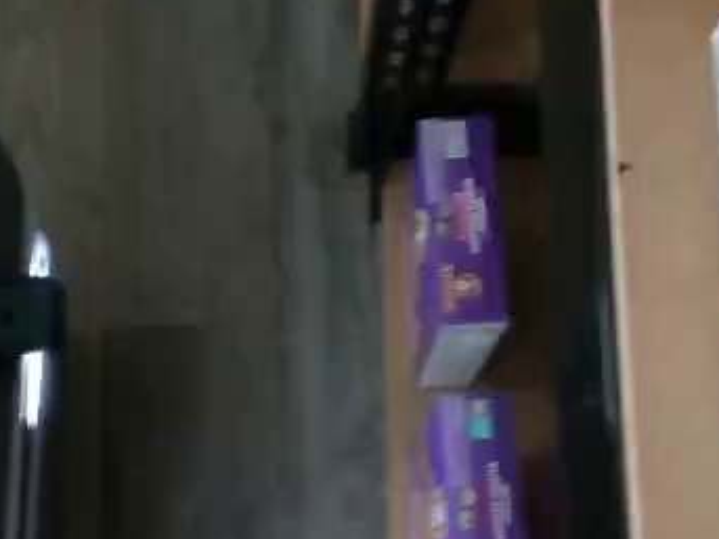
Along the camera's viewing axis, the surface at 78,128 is 111.1 cm out.
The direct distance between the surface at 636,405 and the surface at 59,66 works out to 90.7 cm.
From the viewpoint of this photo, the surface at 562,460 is 37.1 cm away.
